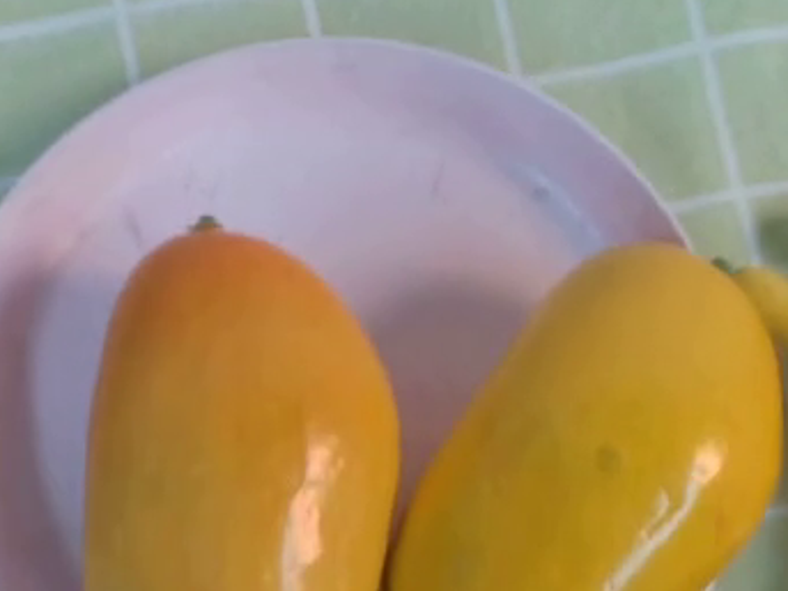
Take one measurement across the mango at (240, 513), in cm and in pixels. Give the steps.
Real span ≈ 6.2 cm
Edge pixels: (88, 494), (387, 532)
Apparent span = √((387 - 88)² + (532 - 494)²) = 301 px
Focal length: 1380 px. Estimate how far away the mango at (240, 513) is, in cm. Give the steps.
Depth = focal length · real span / apparent span = 1380 · 6.2 / 301 = 28.4 cm
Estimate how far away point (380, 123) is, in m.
0.341
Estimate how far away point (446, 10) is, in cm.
35.4
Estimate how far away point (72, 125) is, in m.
0.349
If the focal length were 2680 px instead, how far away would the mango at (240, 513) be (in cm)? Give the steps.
Depth = focal length · real span / apparent span = 2680 · 6.2 / 301 = 55.2 cm
